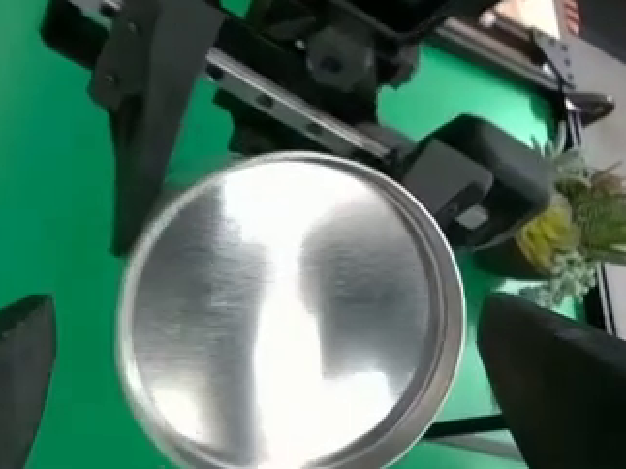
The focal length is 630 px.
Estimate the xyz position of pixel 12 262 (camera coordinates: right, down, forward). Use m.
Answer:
(-0.176, 0.017, 0.352)

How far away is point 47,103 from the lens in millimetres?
399

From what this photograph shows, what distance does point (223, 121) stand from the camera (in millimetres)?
475

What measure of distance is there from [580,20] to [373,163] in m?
2.80

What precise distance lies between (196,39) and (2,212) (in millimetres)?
245

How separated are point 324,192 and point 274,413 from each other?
46mm

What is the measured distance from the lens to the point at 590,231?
1.757 ft

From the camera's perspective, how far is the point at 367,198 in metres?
0.13

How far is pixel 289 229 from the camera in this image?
12.5cm

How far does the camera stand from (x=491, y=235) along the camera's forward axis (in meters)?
0.24

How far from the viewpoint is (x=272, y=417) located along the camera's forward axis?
129mm

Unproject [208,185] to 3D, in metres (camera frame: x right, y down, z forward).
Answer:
(-0.020, -0.009, 0.117)

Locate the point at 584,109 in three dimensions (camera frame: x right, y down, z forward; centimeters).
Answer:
(28.7, -13.5, 72.2)

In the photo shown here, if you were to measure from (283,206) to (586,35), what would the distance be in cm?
286.3

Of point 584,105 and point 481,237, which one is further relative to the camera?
point 584,105

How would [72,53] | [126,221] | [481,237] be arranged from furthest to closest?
[481,237]
[72,53]
[126,221]

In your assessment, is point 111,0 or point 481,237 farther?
point 481,237

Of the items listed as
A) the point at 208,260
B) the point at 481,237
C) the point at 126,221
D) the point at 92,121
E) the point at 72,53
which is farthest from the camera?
the point at 92,121

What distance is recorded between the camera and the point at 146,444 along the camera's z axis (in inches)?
14.24

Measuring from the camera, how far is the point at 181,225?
0.388 feet

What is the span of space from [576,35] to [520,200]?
2688 millimetres

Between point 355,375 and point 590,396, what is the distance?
0.176ft
